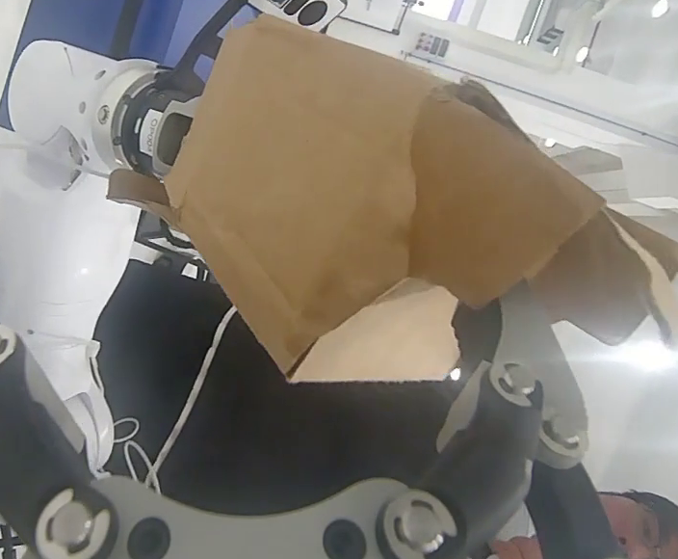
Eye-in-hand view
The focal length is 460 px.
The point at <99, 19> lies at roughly 0.525 meters from the camera.
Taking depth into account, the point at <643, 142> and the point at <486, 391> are 7.077 meters apart.
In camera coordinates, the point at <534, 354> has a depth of 0.103 meters.
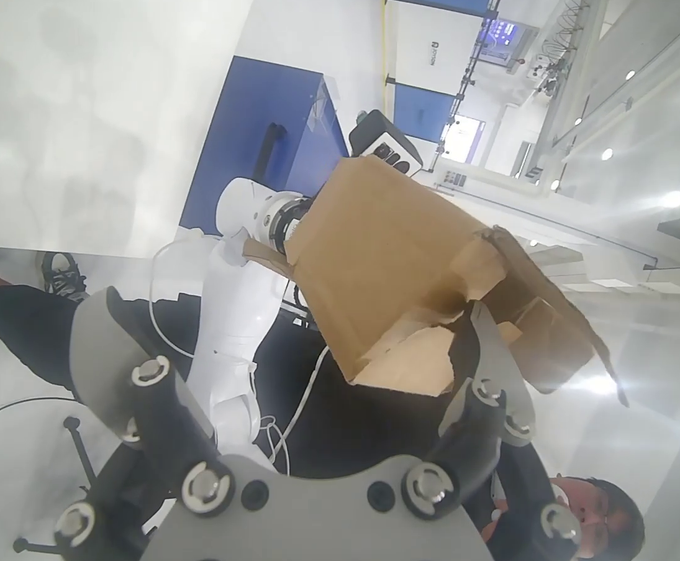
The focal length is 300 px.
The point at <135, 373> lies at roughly 0.075 meters from the camera.
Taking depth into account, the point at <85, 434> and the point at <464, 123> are 6.991 meters apart.
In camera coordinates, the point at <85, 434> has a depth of 1.283 meters.
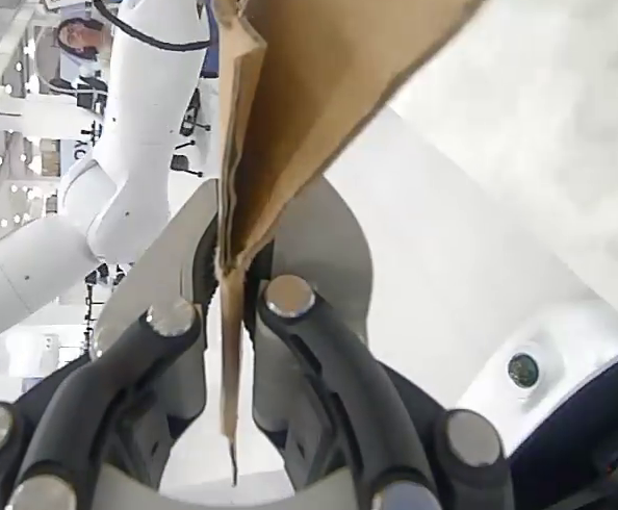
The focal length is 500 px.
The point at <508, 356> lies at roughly 0.864 meters from the camera.
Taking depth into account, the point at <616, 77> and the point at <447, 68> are 0.153 meters apart.
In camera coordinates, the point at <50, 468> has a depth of 0.064 meters.
